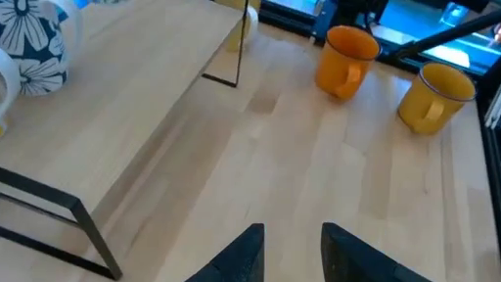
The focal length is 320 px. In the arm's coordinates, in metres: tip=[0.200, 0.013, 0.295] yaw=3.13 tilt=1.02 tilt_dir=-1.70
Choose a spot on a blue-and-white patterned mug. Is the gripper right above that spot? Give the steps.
Blue-and-white patterned mug: pixel (17, 23)
Going straight down, the gripper lands: below the image
Error right in the image ~ -0.211 m
Error up in the image ~ 0.219 m
Image right, in the arm's axes = (cos(yaw), sin(yaw)) = (cos(3.13), sin(3.13)) = (-1.000, 0.012)
Image up, in the arm's axes = (-sin(yaw), cos(yaw)) = (-0.012, -1.000)
Move = error right * image right + error up * image up = -0.211 * (-1.000, 0.012) + 0.219 * (-0.012, -1.000) = (0.208, -0.222) m
Target = tip + move = (0.200, 0.013) + (0.208, -0.222) = (0.408, -0.209) m
Distance to move = sqrt(0.208**2 + (-0.222)**2) = 0.304 m
Lined up (within 0.02 m)? 0.304 >= 0.02, so no
